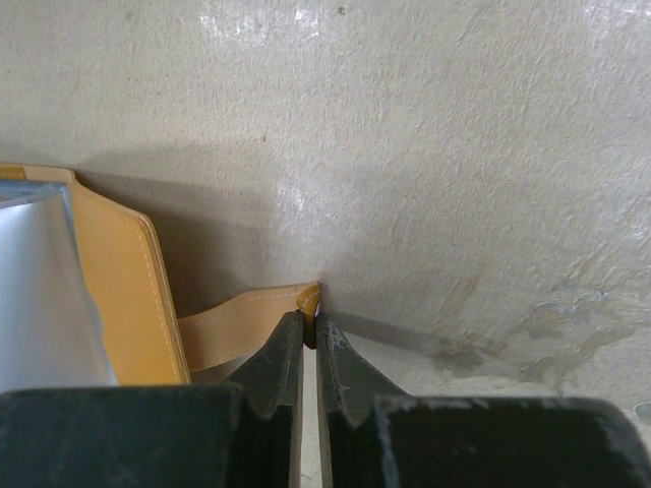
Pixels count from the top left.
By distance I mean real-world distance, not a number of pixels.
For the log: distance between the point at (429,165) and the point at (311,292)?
That's roughly 2.2 in.

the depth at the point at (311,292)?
5.8 in or so.

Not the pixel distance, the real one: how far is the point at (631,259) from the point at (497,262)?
Roughly 1.3 in.

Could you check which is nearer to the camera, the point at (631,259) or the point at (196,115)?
The closer one is the point at (631,259).

